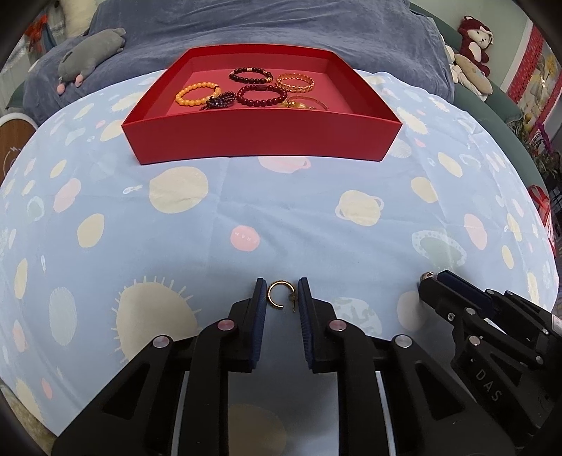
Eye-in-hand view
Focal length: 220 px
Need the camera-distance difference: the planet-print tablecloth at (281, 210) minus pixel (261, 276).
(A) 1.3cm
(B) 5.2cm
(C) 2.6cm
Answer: C
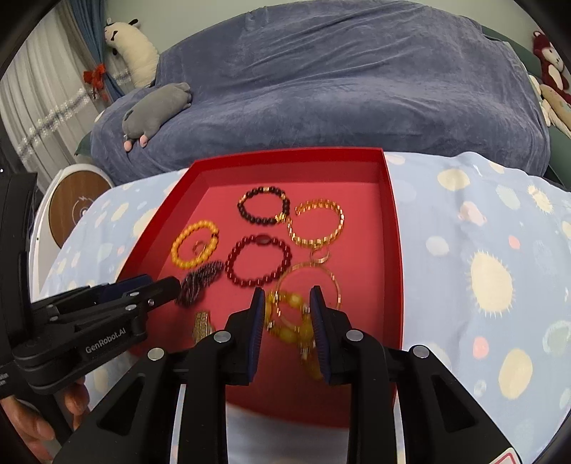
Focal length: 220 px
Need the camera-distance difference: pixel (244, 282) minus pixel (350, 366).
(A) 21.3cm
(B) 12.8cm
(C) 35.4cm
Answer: B
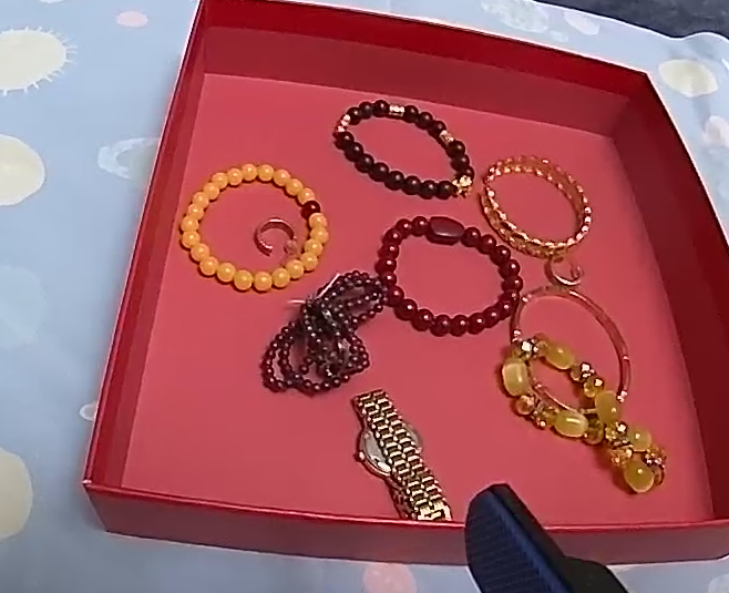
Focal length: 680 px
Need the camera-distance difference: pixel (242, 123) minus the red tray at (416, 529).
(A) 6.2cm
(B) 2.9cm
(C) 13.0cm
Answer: C
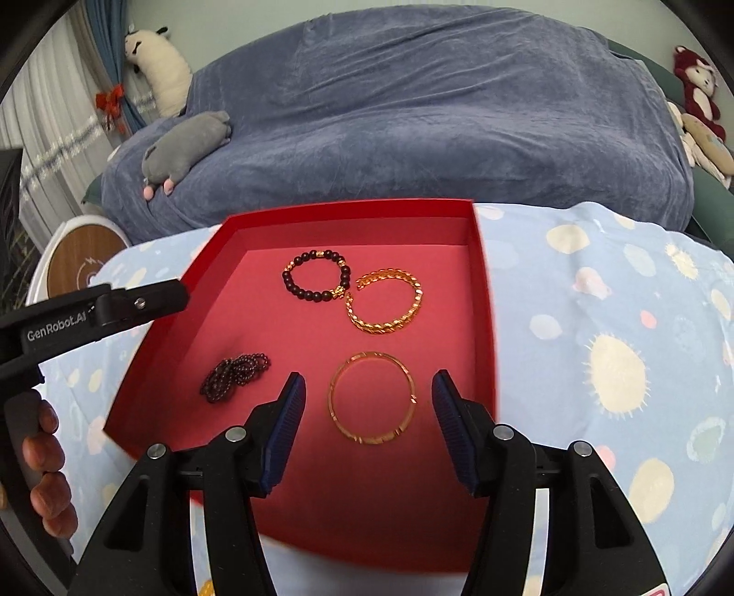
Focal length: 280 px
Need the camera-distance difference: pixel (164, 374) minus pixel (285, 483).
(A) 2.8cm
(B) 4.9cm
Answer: B
